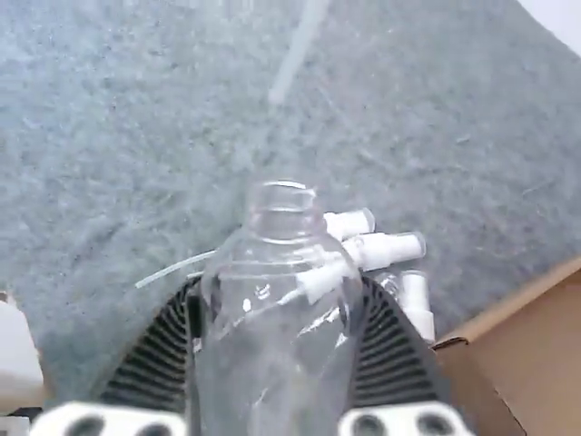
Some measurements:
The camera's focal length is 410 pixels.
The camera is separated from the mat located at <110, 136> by 27.5 centimeters.
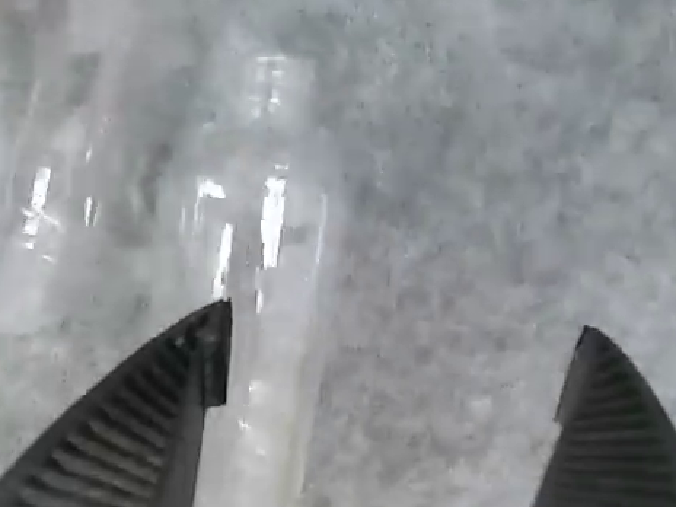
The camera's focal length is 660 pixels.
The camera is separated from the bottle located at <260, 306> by 17.7 centimeters.
